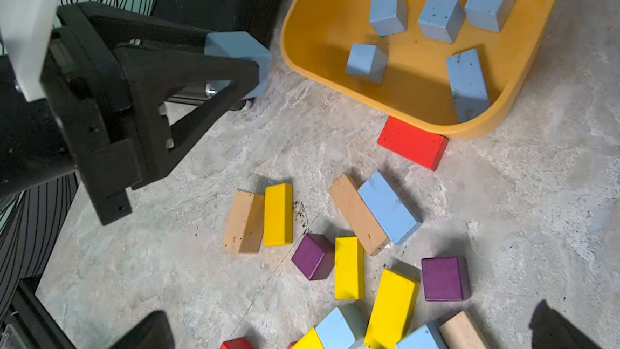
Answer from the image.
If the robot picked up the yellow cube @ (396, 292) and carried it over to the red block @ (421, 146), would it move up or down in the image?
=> up
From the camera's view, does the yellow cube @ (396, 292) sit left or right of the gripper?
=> right
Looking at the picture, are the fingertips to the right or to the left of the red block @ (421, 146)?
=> left
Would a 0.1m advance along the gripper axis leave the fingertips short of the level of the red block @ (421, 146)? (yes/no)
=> yes
